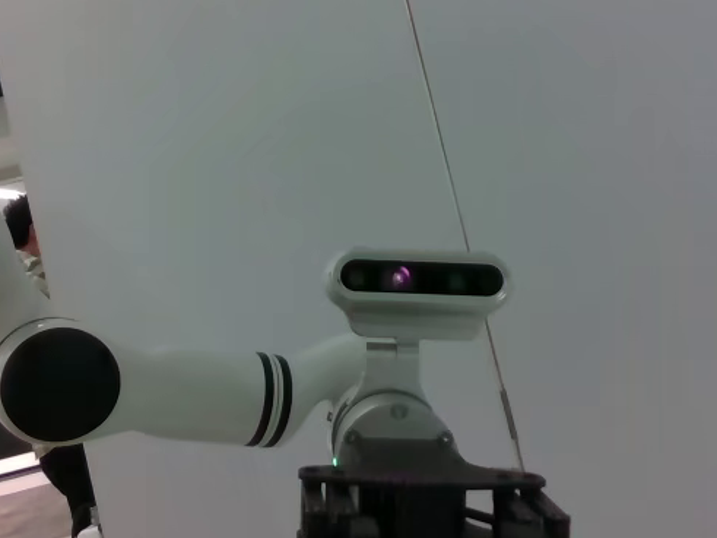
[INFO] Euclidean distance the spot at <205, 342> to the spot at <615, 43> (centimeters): 49.5
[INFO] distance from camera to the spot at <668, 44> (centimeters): 86.1
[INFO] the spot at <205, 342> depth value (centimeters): 87.3
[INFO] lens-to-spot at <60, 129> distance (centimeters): 88.4
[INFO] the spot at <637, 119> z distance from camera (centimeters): 86.2
